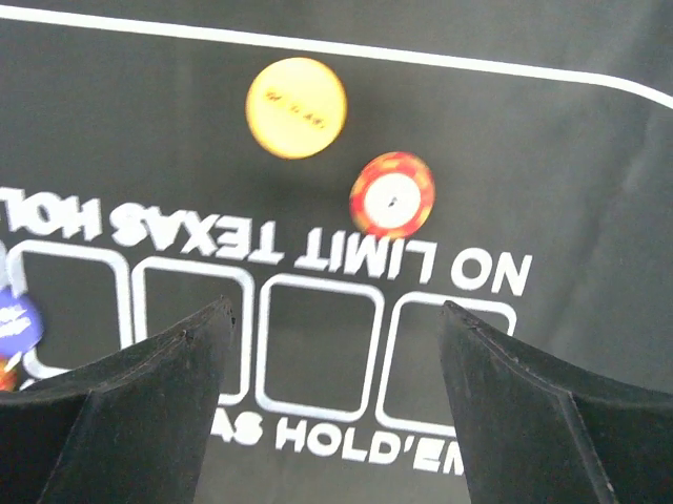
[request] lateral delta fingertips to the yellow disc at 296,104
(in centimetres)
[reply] 2.0 left
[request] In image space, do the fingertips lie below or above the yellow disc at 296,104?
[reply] below
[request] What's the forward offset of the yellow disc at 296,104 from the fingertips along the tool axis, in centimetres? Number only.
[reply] 11.2
